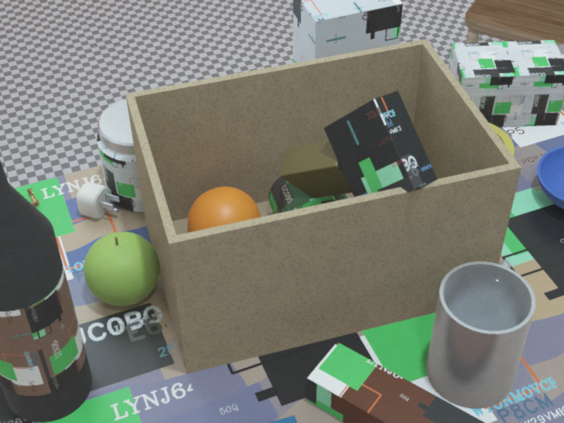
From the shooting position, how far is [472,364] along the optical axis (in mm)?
747

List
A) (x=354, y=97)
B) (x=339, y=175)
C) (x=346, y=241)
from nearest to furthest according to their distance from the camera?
(x=346, y=241) < (x=339, y=175) < (x=354, y=97)

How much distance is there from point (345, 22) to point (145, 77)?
1.860 m

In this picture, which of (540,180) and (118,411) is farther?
(540,180)

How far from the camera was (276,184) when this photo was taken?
906 millimetres

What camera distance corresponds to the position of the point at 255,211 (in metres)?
0.884

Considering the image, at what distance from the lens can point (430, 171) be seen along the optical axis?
74.7cm

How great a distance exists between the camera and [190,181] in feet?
3.032

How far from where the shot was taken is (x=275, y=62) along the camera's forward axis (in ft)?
9.079

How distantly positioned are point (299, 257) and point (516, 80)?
40.6 cm

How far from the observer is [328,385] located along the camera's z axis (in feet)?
2.516

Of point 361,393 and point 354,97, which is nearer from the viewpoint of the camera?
point 361,393

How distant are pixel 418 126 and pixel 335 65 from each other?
127mm

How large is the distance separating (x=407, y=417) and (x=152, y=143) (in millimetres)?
352

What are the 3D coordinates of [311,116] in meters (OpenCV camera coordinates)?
(0.030, -0.095, 0.912)

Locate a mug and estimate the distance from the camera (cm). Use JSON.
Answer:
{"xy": [474, 352], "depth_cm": 73.7}

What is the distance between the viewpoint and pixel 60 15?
2.967 m

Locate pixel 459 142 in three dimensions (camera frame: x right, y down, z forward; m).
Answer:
(0.167, -0.065, 0.854)
